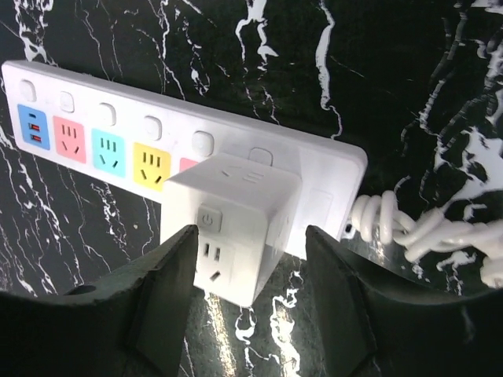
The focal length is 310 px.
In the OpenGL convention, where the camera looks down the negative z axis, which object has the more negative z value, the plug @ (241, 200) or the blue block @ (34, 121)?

the blue block

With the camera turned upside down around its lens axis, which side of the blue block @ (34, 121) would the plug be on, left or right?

left

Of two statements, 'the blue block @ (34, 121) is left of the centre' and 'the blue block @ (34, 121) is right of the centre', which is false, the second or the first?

the second

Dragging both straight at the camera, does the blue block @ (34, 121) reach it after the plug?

yes

